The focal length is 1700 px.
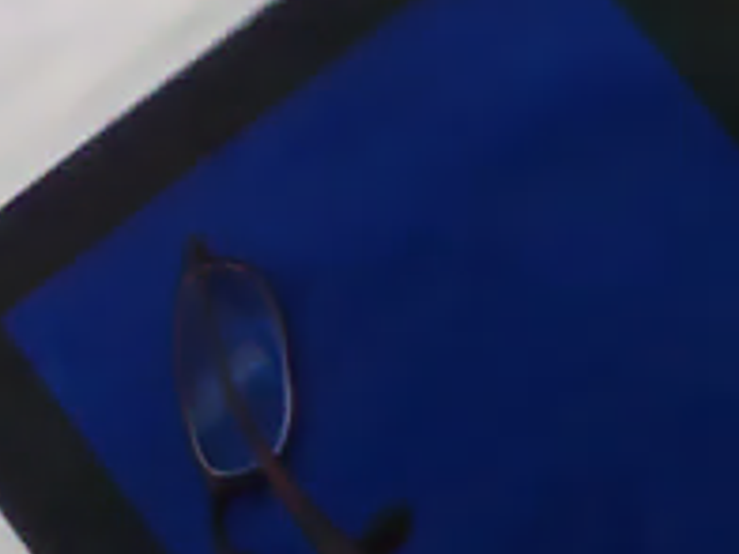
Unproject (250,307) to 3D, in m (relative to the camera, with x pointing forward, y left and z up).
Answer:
(0.394, 0.027, -0.007)

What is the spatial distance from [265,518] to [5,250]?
8.7 centimetres

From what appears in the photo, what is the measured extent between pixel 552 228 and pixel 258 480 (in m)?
0.088

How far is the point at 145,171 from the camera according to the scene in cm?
39.6

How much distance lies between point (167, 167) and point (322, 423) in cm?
6.9

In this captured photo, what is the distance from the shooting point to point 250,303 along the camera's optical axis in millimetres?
394

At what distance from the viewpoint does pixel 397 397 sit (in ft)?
1.285

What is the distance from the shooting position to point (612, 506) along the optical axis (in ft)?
1.277

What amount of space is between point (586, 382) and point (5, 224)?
138 mm

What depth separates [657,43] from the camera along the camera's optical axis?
15.62 inches

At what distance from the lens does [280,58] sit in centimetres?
39.8

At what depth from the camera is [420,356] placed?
1.287 feet

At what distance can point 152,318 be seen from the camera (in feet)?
1.291

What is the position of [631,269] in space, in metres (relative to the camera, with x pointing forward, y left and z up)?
(0.393, -0.058, 0.002)

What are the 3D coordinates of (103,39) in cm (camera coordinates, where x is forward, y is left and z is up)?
(39.8, 6.3, 5.6)

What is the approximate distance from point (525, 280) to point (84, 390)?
0.342ft

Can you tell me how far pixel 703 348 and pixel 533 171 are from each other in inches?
2.12

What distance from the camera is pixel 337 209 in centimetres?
39.5
